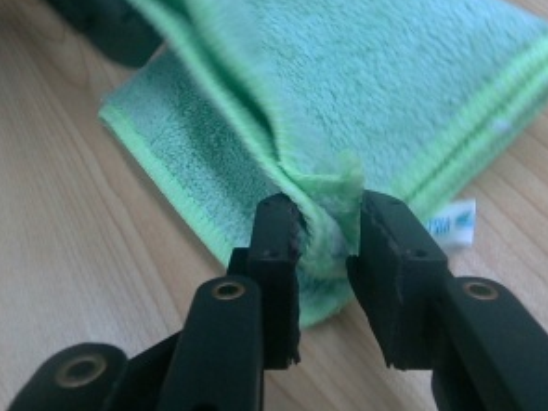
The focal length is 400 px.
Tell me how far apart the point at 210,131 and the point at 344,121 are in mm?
52

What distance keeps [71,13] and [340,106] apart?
0.299ft

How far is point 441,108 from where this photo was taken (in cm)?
12.4

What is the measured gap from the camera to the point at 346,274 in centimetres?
10.5

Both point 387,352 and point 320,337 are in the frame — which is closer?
point 387,352

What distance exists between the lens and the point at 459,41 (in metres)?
0.128

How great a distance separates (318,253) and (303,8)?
0.364ft

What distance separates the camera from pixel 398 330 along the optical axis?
7.5 cm

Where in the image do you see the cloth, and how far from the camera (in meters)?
(383, 82), 0.136 meters

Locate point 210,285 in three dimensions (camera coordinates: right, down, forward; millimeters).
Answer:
(-11, 14, 72)

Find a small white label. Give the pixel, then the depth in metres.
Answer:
(454, 224), 0.114 metres

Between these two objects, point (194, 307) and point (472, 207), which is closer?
point (194, 307)

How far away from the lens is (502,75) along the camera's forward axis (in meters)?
0.120

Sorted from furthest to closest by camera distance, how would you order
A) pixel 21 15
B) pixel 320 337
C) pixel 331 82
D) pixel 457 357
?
pixel 21 15
pixel 331 82
pixel 320 337
pixel 457 357

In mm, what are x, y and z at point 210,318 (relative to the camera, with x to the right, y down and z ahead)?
(-10, 18, 64)

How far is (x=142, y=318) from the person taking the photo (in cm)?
13.5

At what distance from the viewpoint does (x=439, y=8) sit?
137 millimetres

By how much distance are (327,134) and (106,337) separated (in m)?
0.098

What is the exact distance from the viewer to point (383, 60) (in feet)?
0.459
